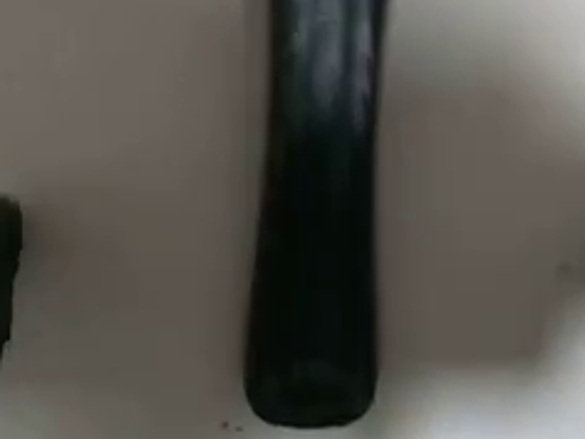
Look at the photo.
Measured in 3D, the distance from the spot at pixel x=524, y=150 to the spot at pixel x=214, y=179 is 2.1 in.
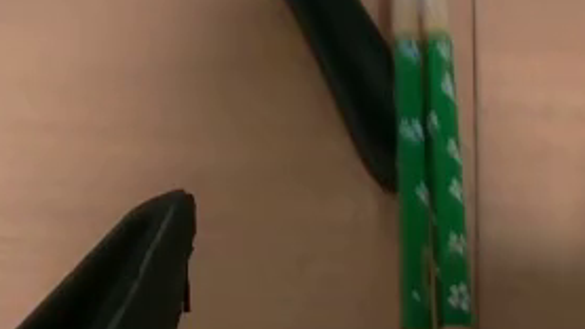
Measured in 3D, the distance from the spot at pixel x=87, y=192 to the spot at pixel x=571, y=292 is 5.0 in.
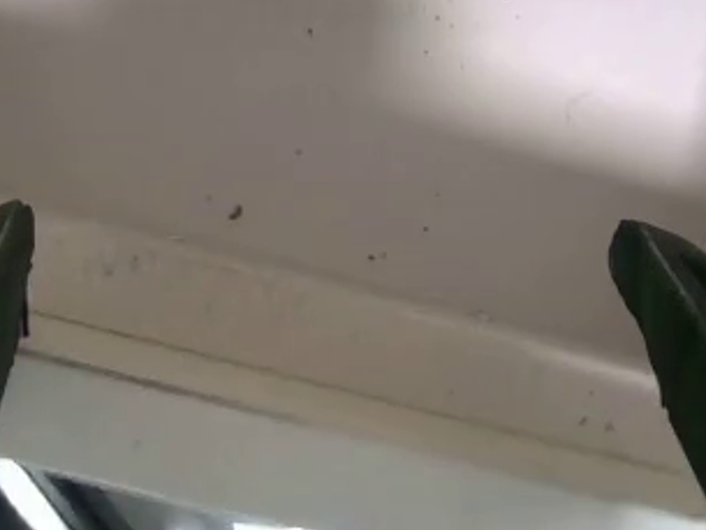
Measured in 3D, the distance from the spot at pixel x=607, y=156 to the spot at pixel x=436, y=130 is 2.7 in.
